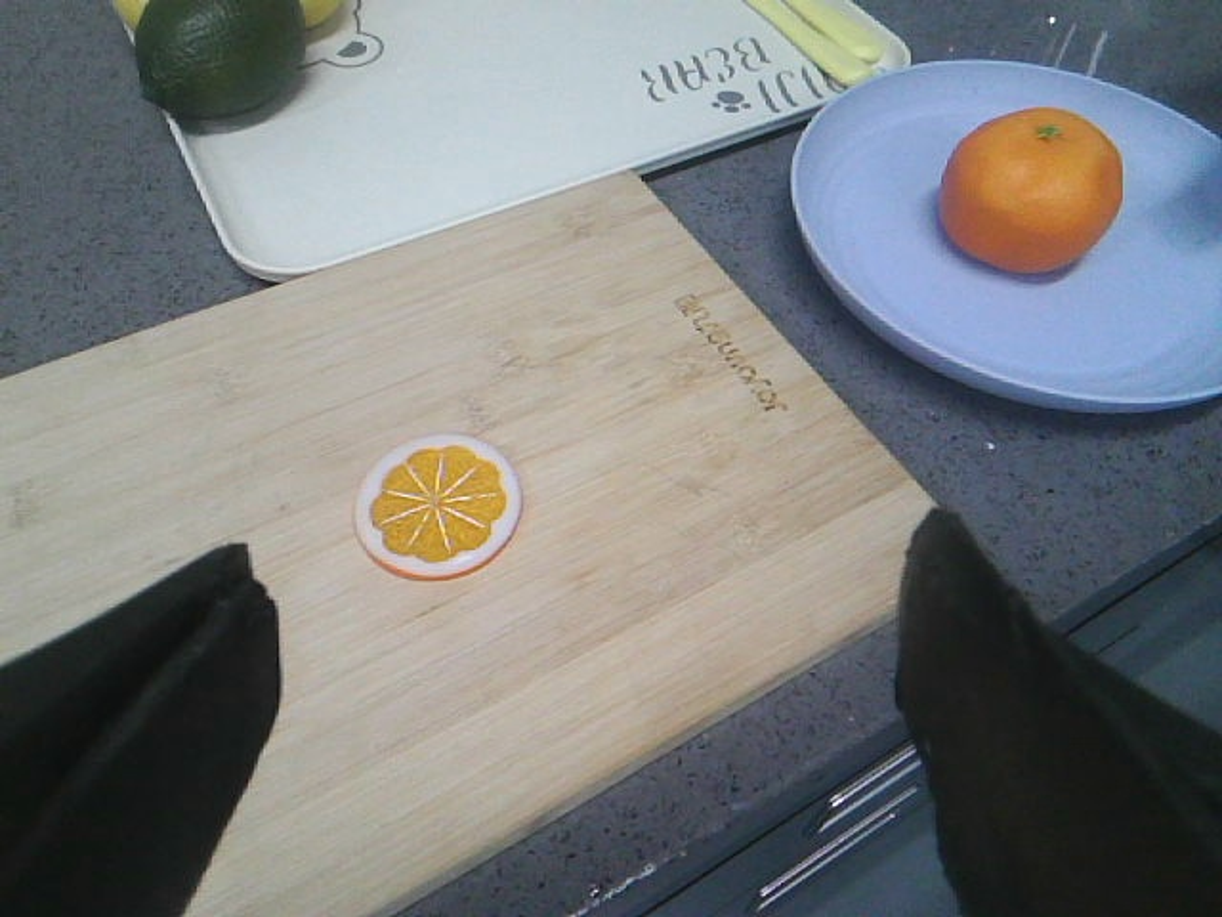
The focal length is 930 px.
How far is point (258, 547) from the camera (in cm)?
31.6
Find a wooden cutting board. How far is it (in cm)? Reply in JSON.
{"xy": [715, 530], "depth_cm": 32.8}
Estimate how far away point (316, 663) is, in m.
0.29
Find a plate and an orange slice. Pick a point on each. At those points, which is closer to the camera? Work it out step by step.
Plate: pixel (1114, 333), depth ≈ 41.0 cm
Orange slice: pixel (440, 505), depth ≈ 32.6 cm
Compare the depths: 32.6 < 41.0
Closer to the camera: orange slice
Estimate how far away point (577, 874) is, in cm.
27.2
